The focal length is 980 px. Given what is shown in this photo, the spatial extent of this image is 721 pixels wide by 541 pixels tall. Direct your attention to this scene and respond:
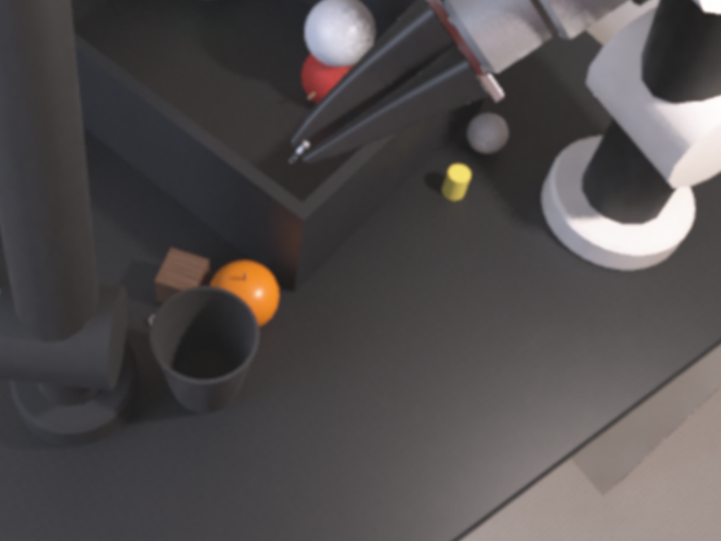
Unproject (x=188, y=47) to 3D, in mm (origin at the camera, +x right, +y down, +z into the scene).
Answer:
(-183, -238, 1021)

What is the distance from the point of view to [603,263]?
3.074 feet

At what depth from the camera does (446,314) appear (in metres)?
0.897

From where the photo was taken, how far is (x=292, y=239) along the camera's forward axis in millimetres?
821

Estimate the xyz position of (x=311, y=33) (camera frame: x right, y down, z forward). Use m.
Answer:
(-0.046, -0.222, 0.905)

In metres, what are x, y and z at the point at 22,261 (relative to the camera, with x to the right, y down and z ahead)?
(-0.222, -0.006, 0.626)

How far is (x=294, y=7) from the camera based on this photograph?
1068 mm

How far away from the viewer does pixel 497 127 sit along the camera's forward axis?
96.8 centimetres

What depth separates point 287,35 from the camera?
3.430 feet

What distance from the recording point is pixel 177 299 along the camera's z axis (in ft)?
2.537

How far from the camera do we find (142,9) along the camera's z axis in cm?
104.1

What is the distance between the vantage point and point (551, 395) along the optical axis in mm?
869
